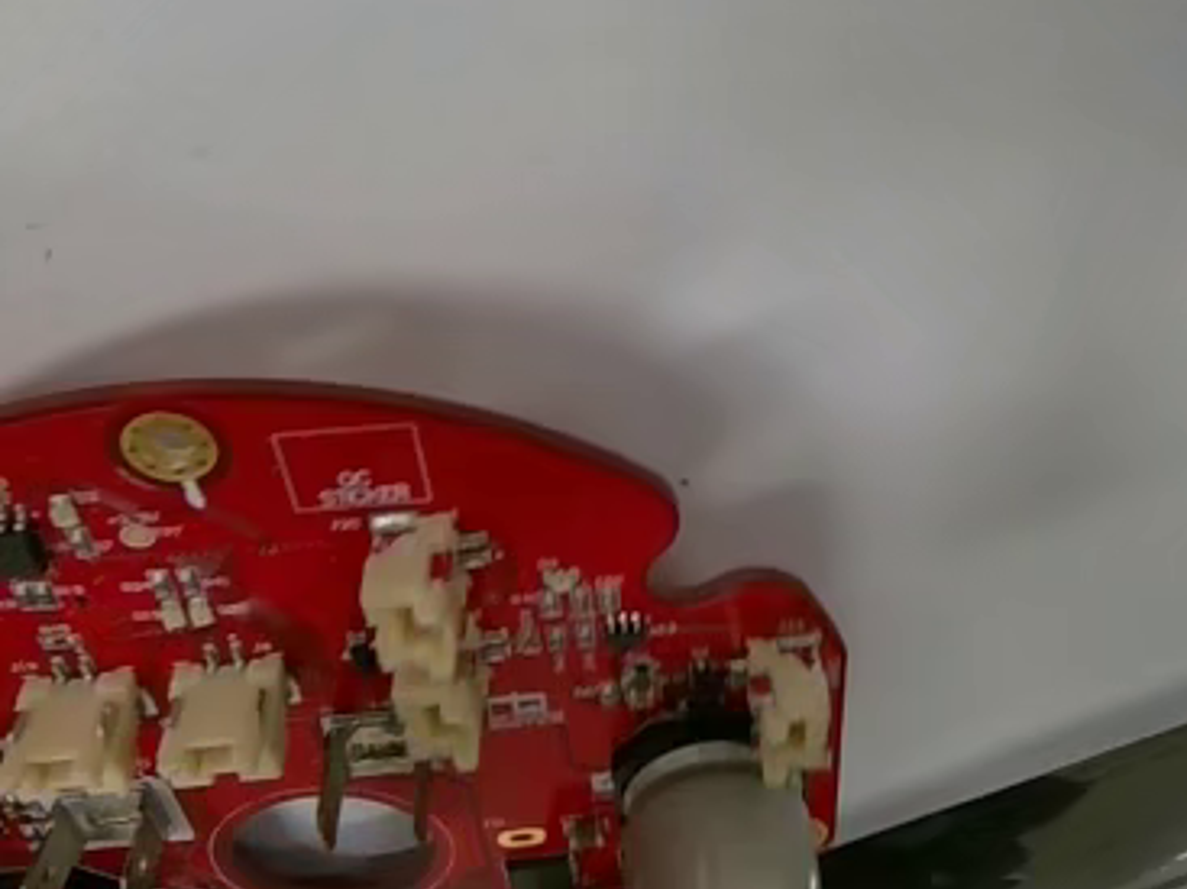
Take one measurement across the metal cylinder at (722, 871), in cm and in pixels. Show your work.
Actual size ≈ 1.6 cm
Edges: (625, 876), (816, 868)
Size in the image = √((816 - 625)² + (876 - 868)²) = 191 px
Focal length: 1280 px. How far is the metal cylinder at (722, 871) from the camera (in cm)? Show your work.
Distance from the camera = focal length · actual size / size in the image = 1280 · 1.6 / 191 = 10.7 cm
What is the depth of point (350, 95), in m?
0.09
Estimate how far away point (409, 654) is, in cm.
9.4
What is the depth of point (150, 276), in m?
0.09
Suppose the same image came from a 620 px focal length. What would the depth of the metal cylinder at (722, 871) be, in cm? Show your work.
Distance from the camera = focal length · actual size / size in the image = 620 · 1.6 / 191 = 5.2 cm
